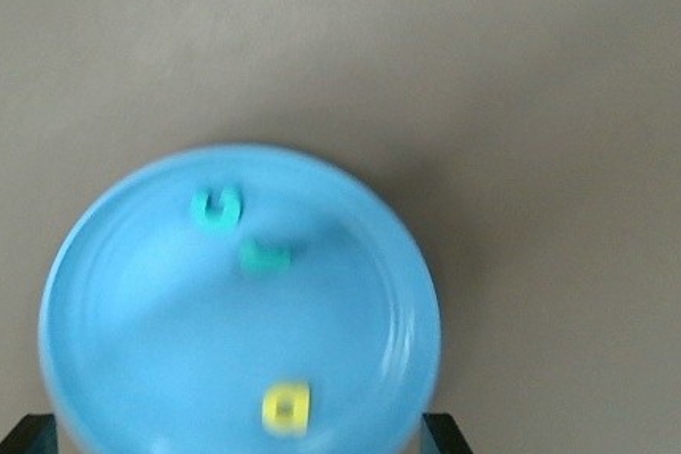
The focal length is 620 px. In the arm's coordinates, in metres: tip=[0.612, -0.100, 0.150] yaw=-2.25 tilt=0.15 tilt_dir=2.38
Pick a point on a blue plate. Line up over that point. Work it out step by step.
Blue plate: pixel (240, 326)
Going straight down, the gripper lands at: (262, 248)
Gap right in the picture: about -0.012 m
Gap up in the picture: about -0.043 m
Picture right, in the arm's axes = (cos(yaw), sin(yaw)) = (cos(-2.25), sin(-2.25)) = (-0.628, -0.778)
Picture up, in the arm's axes = (-sin(yaw), cos(yaw)) = (0.778, -0.628)
Move = gap right * picture right + gap up * picture up = -0.012 * (-0.628, -0.778) + (-0.043) * (0.778, -0.628) = (-0.026, 0.036) m
New position = tip + move = (0.612, -0.100) + (-0.026, 0.036) = (0.586, -0.064) m
Length of the move = sqrt((-0.026)^2 + 0.036^2) = 0.044 m
Already lined up (within 0.02 m)? 0.044 >= 0.02, so no
